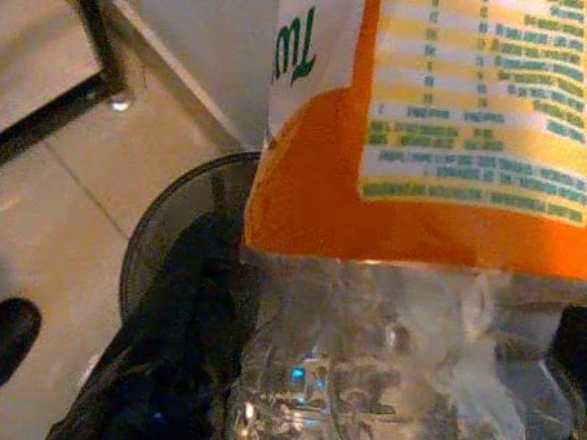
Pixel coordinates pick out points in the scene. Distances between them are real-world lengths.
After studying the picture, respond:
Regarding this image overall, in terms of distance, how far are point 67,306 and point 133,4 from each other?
15.01 inches

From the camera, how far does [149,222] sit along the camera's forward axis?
0.496 metres

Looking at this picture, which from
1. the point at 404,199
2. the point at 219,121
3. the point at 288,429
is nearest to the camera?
the point at 404,199

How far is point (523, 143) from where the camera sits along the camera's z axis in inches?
2.28

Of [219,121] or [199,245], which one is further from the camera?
[219,121]

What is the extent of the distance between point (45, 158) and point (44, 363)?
26.9 cm

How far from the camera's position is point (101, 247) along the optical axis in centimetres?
71.2

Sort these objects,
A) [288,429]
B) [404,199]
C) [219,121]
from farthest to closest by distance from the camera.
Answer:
[219,121] > [288,429] > [404,199]

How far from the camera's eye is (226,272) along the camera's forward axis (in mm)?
77

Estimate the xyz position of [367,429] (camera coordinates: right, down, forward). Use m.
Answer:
(0.010, 0.029, 0.073)

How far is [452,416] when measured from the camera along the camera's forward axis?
0.219 feet

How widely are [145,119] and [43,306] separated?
0.282 meters

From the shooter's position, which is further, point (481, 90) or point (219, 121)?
point (219, 121)

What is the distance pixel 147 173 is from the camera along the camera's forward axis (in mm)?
741

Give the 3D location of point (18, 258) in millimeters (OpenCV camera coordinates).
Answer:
(-350, 49, 694)

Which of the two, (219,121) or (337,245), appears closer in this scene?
(337,245)

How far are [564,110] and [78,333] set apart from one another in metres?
0.710

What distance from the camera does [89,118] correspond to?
2.445 feet

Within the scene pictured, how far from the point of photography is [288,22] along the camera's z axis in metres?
0.075

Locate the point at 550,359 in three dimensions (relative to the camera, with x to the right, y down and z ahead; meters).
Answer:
(0.035, 0.019, 0.068)

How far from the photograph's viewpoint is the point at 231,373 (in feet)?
0.246

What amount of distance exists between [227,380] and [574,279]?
0.047 meters

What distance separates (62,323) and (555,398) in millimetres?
704
